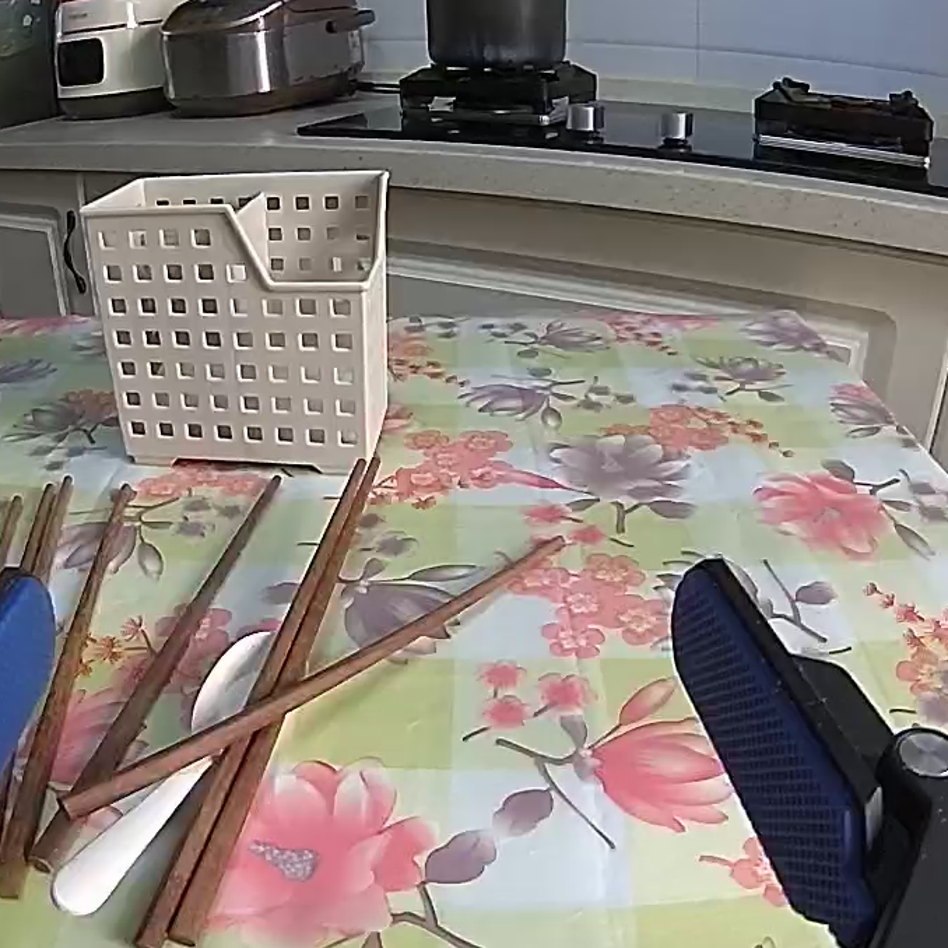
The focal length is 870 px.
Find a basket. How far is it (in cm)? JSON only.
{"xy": [238, 290], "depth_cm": 42.5}
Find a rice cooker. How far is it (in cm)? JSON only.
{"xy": [106, 37], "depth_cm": 137.5}
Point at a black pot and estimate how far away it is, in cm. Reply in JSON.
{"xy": [495, 6], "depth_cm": 101.4}
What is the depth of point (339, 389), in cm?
44.0
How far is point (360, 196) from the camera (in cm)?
47.7
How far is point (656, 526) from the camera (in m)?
0.40
